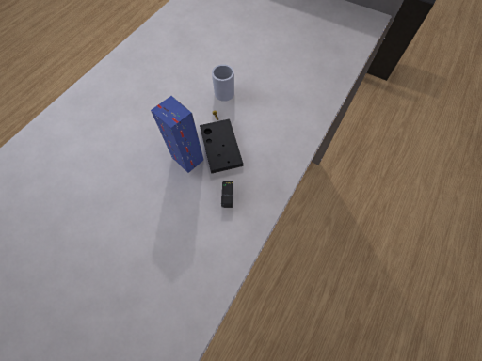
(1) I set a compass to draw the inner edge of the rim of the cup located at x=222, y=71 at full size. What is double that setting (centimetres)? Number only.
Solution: 4.5
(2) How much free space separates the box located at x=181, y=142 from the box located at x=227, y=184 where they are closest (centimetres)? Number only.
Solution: 7.5
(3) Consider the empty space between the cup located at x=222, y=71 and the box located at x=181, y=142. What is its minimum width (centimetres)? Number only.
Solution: 15.2
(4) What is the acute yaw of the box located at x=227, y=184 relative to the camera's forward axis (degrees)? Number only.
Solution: 2
